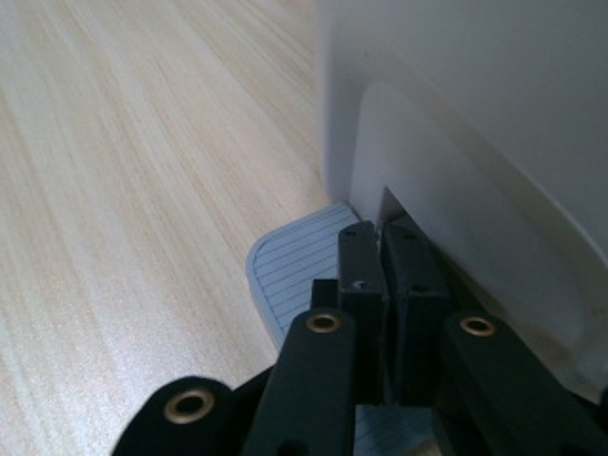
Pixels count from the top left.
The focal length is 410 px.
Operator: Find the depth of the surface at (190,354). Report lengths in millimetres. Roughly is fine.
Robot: 111 mm.
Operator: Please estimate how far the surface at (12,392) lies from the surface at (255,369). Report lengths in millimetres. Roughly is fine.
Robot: 59 mm.
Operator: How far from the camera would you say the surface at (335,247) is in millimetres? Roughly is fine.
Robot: 102 mm.
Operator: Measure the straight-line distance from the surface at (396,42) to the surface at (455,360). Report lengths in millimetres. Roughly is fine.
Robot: 57 mm.
